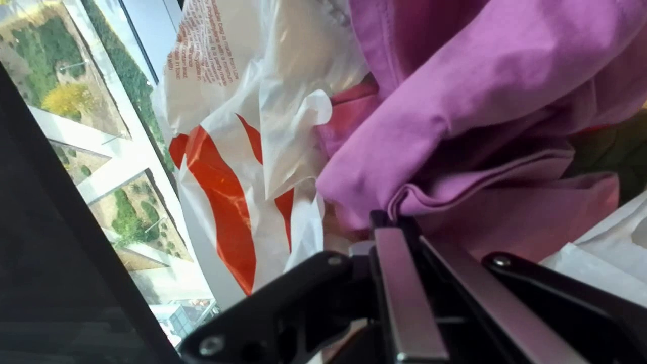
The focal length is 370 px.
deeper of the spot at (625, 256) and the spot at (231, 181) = The spot at (231, 181).
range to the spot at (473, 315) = 9.6 centimeters.
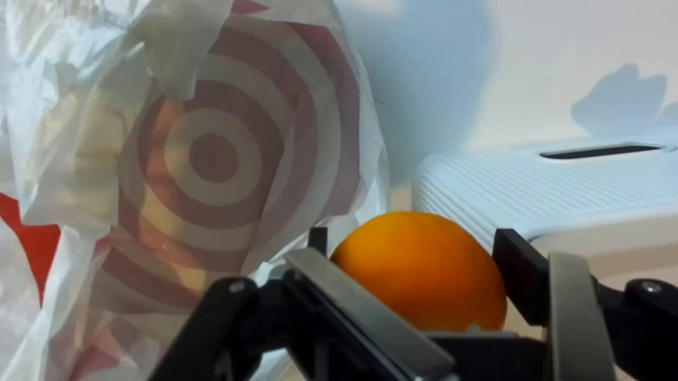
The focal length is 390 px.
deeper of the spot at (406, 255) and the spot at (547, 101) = The spot at (547, 101).
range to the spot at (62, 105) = 21.3 centimeters.
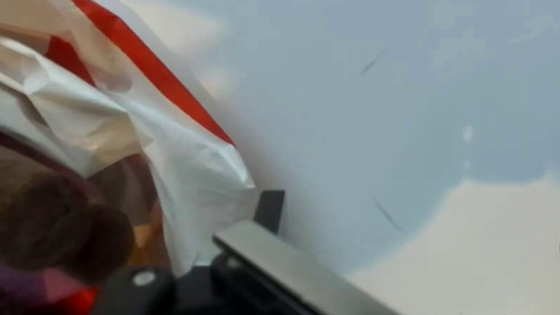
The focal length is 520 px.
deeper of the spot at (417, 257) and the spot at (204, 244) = The spot at (417, 257).
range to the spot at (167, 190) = 19.0 centimeters.
